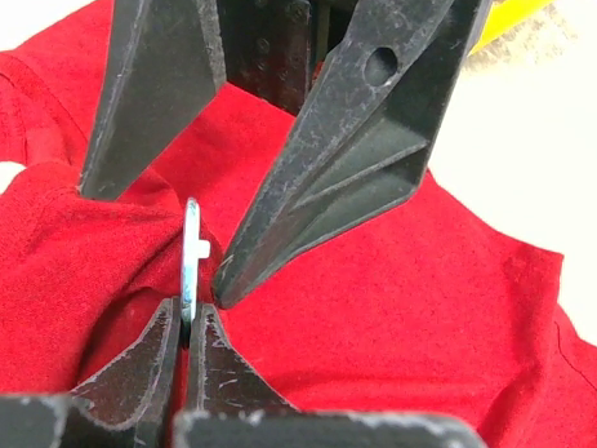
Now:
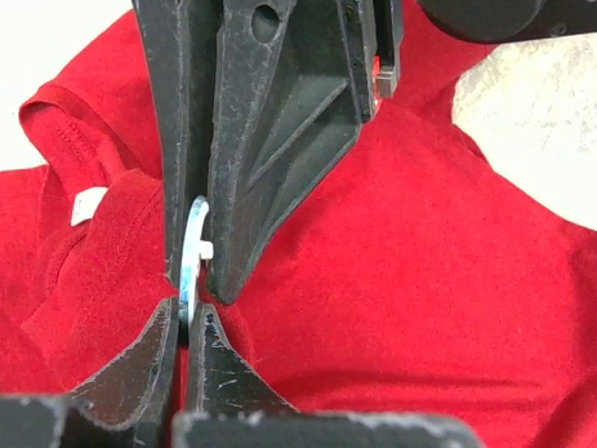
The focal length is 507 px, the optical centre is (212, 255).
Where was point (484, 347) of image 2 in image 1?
[432, 347]
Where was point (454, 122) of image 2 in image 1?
hidden
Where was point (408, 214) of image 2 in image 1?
hidden
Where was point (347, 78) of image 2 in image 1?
moved
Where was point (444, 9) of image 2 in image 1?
moved
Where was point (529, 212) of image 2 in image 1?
[467, 223]
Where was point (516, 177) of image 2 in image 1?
[455, 191]
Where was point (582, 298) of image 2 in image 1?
[512, 302]
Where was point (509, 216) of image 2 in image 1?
[451, 226]
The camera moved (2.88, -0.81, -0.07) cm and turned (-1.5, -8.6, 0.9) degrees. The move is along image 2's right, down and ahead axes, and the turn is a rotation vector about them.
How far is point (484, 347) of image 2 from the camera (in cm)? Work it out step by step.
Match in image 1: (432, 347)
Lens distortion: small
Without the rotation = (432, 347) rotated by (1.5, 8.6, -0.9) degrees = (530, 336)
Shift in x = 530 - 484 = 46 px
Pixels from centre = 530 - 212 = 318 px
Depth = (focal length * move right - pixels from centre * move ahead) / shift = (507 * 2.88 - 318 * (-0.07)) / 46 = (1460.16 - (-22.26)) / 46 = 1482.42 / 46 = 32.2 cm
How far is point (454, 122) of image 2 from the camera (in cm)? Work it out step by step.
Match in image 1: hidden, so can't triangulate
Depth ~ 38.3 cm
